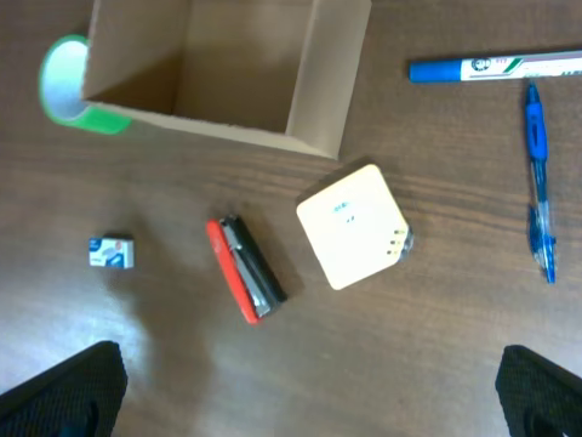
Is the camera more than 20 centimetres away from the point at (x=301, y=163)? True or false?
true
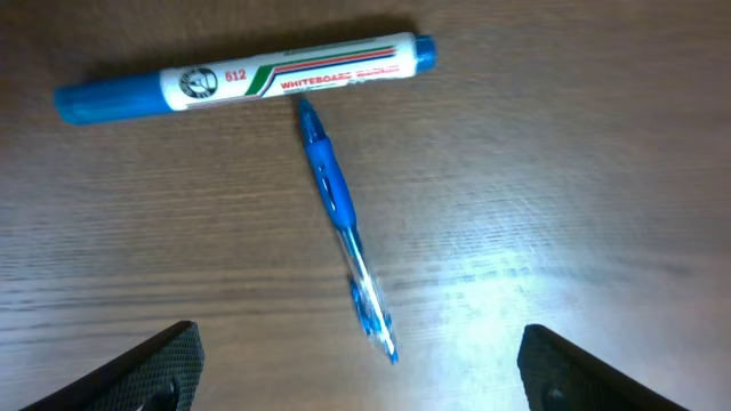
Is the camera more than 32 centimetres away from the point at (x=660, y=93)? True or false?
false
